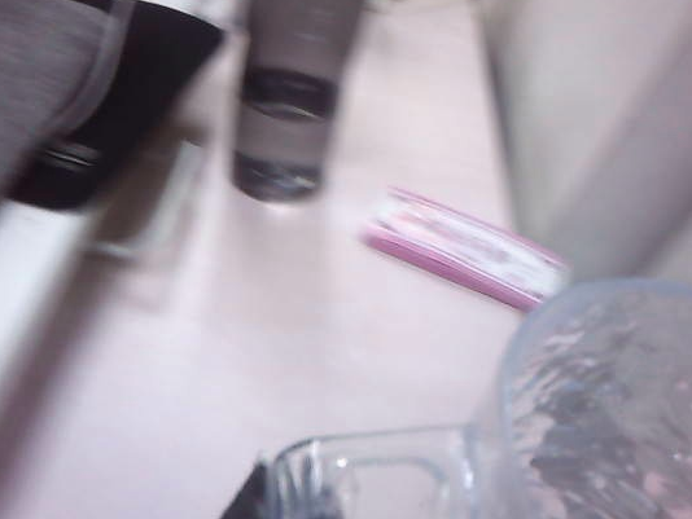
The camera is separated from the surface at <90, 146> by 29.9 centimetres.
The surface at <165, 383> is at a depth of 28.7 centimetres.
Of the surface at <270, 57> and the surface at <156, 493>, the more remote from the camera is the surface at <270, 57>.
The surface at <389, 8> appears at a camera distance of 62.1 centimetres.
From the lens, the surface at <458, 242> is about 38.2 centimetres away.
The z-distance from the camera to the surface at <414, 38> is 58.5 centimetres.
